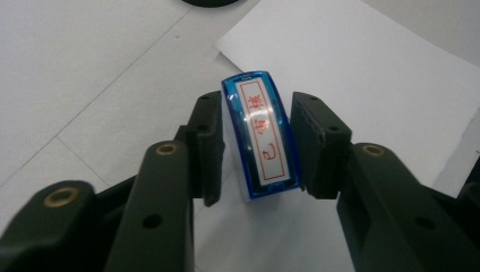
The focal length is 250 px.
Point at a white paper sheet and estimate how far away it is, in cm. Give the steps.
Position in the image: (337, 53)
Opposite edges: (248, 15), (464, 132)
Span in the image = sqrt((464 - 248)^2 + (132 - 15)^2) = 246 px
True span: about 15.3 cm
Distance = focal length * true span / span in the image = 250 * 15.3 / 246 = 15.5 cm
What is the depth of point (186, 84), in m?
0.150
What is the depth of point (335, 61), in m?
0.157
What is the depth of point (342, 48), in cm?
16.0
